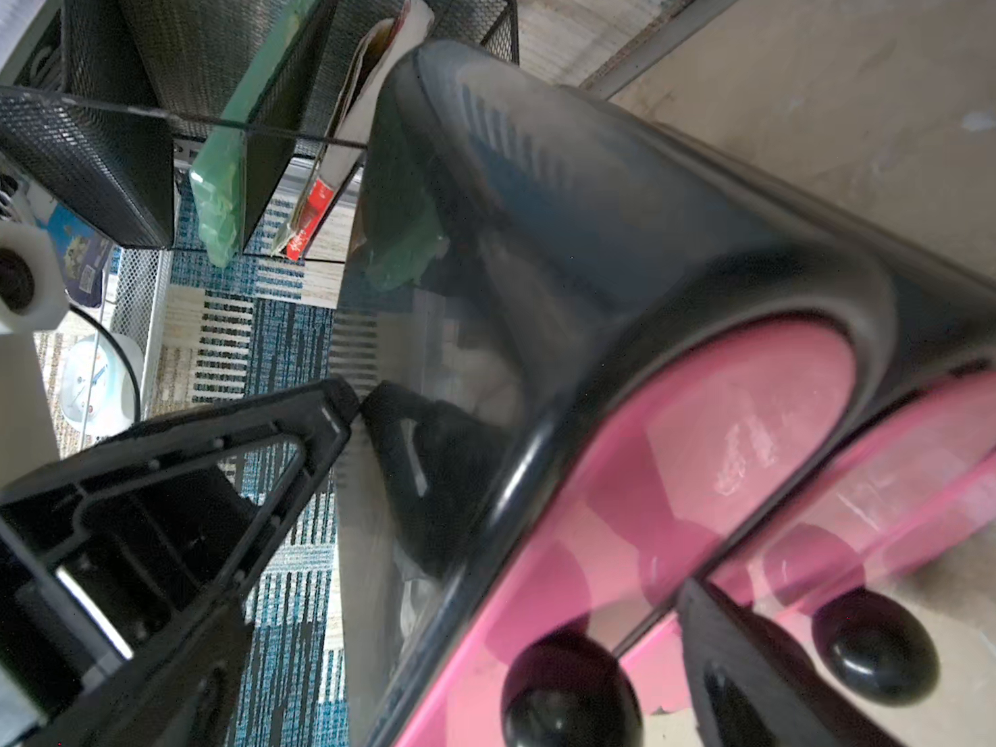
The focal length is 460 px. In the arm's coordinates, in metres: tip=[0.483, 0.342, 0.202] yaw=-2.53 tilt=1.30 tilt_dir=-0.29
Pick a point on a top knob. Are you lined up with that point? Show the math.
Top knob: pixel (571, 708)
Spot straight below the gripper: (536, 608)
Error right in the image ≈ 0.002 m
Error up in the image ≈ -0.018 m
Image right, in the arm's axes = (cos(yaw), sin(yaw)) = (cos(-2.53), sin(-2.53)) = (-0.819, -0.574)
Image up, in the arm's axes = (-sin(yaw), cos(yaw)) = (0.574, -0.819)
Move = error right * image right + error up * image up = 0.002 * (-0.819, -0.574) + (-0.018) * (0.574, -0.819) = (-0.012, 0.014) m
New position = tip + move = (0.483, 0.342) + (-0.012, 0.014) = (0.471, 0.356) m
Length of the move = sqrt((-0.012)^2 + 0.014^2) = 0.018 m
Lined up (within 0.02 m)? 0.018 < 0.02, so yes
